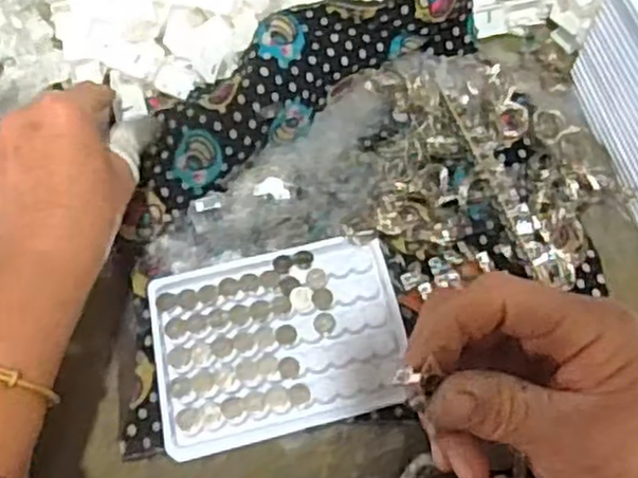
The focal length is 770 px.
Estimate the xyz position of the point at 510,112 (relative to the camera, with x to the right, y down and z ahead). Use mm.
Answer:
(118, -79, 471)

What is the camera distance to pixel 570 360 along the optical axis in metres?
0.281

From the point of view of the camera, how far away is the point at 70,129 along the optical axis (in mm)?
378

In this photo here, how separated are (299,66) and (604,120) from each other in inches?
7.25

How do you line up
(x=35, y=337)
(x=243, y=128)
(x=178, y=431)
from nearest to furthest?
(x=35, y=337)
(x=178, y=431)
(x=243, y=128)

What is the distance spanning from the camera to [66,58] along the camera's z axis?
47.2 cm

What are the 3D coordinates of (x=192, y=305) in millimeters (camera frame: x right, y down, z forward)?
(-69, 34, 423)

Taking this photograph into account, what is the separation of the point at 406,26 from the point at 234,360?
217 millimetres

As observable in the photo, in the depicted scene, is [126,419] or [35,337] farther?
[126,419]

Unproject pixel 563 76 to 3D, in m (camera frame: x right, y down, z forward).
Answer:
(0.156, -0.105, 0.484)

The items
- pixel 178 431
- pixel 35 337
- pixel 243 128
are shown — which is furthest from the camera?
pixel 243 128

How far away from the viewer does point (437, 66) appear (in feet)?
1.606

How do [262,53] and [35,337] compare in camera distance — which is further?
[262,53]

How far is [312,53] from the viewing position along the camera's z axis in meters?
0.457

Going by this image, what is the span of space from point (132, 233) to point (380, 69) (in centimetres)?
17.9

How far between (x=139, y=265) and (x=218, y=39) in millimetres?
150

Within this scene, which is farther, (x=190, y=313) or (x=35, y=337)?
(x=190, y=313)

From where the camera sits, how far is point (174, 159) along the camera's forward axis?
45.2 cm

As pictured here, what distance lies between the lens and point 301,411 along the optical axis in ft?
1.319

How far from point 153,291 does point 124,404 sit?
0.061 m

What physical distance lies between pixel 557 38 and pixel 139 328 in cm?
32.1

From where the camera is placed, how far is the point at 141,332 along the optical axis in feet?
1.414

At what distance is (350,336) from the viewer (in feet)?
1.354
